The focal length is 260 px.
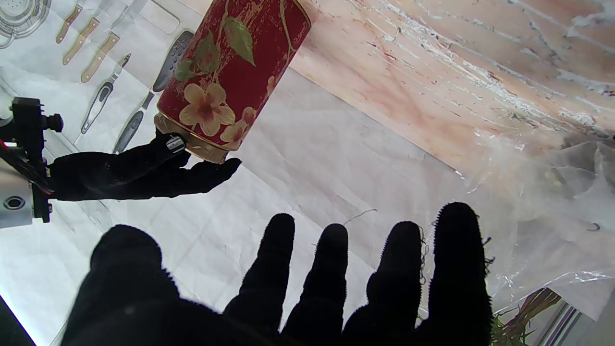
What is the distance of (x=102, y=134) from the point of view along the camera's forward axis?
2.156 ft

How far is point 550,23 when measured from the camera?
0.12m

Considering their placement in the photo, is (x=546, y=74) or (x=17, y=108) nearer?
(x=546, y=74)

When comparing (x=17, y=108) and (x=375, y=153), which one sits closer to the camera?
(x=17, y=108)

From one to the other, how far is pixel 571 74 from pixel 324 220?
17.51 inches

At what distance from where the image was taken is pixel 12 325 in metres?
1.50

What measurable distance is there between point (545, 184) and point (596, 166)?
2.7cm

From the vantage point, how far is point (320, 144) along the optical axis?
56.4 cm

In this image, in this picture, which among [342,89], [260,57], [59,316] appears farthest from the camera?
[59,316]

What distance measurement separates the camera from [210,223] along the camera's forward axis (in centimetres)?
59.1

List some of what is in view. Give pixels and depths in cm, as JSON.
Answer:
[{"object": "tin", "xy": [231, 72], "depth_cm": 25.8}, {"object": "bag", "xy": [552, 192], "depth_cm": 16.5}]

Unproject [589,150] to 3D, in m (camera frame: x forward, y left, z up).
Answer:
(0.155, -0.170, 0.018)

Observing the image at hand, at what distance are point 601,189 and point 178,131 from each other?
12.91 inches

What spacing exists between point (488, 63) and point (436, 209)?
389mm

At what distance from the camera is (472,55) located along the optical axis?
17.8 centimetres

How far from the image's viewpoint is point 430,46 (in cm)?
19.9

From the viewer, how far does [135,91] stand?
2.121ft

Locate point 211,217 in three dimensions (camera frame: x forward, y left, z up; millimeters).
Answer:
(591, 216, -85)
